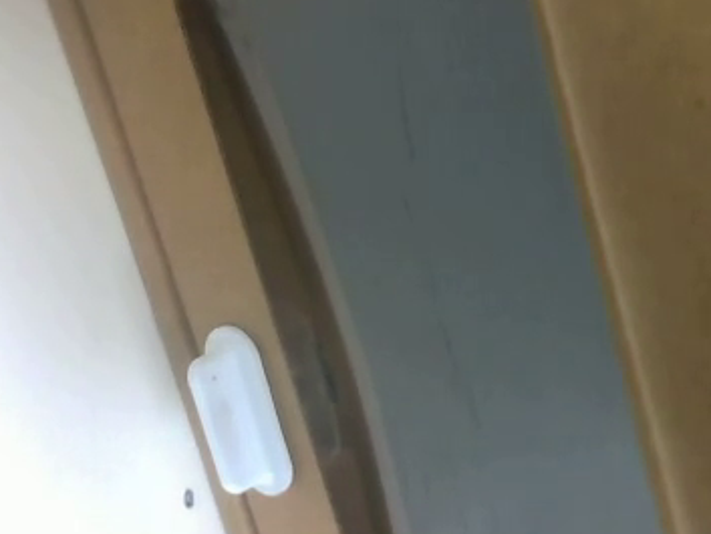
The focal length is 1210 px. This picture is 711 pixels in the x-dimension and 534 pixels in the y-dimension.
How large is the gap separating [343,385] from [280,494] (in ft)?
0.107

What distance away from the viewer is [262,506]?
0.280 meters

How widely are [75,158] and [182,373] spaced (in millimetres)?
53

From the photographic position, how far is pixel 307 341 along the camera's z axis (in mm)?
265

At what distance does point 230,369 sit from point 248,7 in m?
0.076

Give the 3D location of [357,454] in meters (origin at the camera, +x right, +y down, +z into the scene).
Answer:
(0.000, 0.041, 0.267)

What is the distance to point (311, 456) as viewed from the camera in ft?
0.876

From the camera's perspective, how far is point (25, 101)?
10.32 inches

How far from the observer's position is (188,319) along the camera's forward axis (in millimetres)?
275

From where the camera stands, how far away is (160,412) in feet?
0.916

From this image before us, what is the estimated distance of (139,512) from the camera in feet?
0.883

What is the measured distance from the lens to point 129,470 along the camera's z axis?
0.269m

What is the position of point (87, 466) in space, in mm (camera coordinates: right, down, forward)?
(-57, 42, 259)

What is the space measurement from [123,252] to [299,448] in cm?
5.9

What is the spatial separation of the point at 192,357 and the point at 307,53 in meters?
0.074

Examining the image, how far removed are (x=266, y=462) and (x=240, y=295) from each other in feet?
0.123

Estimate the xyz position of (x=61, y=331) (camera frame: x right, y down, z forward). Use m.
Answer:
(-0.062, 0.014, 0.260)

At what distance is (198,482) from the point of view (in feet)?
0.935
